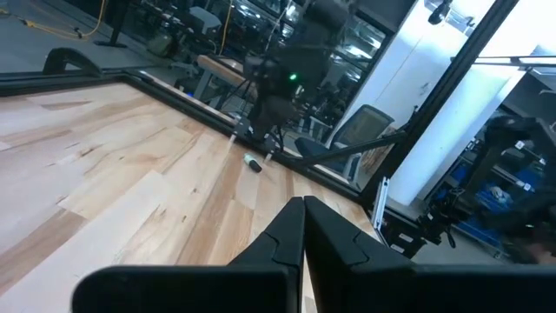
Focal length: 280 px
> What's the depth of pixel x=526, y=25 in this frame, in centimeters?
I'd estimate 309.6 cm.
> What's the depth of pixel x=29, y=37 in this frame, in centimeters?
I'd estimate 298.1 cm.
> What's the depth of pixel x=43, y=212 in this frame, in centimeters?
I'd estimate 27.4 cm.
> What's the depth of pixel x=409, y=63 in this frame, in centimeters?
I'd estimate 367.0 cm.
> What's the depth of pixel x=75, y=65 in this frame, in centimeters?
I'd estimate 58.5 cm.
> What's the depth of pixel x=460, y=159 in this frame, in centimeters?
I'd estimate 363.4 cm.
